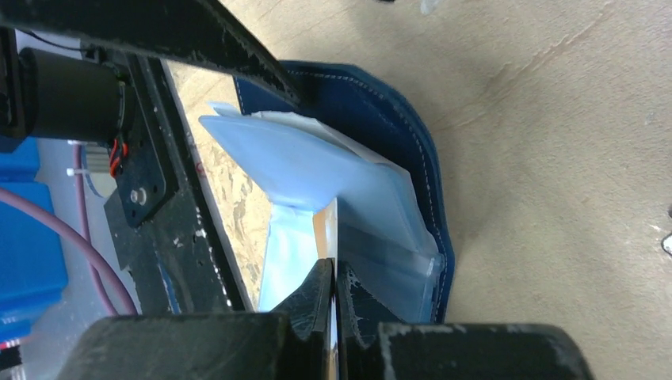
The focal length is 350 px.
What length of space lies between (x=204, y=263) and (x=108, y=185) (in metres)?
0.155

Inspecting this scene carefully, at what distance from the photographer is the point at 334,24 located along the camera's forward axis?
0.166 metres

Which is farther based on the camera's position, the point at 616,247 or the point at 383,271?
the point at 383,271

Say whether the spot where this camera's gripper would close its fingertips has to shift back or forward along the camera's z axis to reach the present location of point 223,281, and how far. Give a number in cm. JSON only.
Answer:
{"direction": "forward", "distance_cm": 7.9}

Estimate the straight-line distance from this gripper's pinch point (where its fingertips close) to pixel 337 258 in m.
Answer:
0.027

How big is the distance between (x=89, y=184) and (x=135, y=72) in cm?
14.9

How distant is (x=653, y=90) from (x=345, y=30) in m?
0.120

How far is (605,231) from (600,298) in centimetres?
2.2

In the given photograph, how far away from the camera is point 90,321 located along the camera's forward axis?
0.363 meters

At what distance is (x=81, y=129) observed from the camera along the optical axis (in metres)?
0.250

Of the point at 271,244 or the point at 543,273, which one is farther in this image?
the point at 271,244

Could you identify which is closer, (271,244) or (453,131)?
(453,131)

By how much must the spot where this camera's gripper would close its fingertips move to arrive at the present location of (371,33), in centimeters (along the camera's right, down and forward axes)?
(1.5, -9.9, 0.6)

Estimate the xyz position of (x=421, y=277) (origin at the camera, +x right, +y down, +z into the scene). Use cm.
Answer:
(3.1, 3.3, 13.6)

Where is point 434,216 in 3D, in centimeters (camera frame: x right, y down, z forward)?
(3.5, 0.8, 13.1)

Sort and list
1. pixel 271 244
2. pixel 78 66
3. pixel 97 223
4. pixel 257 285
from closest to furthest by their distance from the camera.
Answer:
pixel 271 244 < pixel 257 285 < pixel 78 66 < pixel 97 223

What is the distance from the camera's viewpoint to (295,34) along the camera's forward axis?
7.12 inches

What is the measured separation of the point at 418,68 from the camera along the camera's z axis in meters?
0.143

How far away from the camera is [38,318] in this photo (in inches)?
18.33

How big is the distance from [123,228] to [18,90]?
0.131m

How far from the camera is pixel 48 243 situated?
0.379 meters

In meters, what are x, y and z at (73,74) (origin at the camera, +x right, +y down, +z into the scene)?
(-0.189, -0.085, 0.239)

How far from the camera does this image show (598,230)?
0.111m

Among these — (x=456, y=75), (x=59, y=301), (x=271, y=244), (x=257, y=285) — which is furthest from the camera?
(x=59, y=301)

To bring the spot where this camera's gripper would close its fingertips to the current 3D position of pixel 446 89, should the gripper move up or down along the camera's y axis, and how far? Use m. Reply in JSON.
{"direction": "up", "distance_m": 0.068}

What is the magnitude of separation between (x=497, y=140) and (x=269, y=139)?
0.084m

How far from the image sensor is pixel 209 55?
0.235 ft
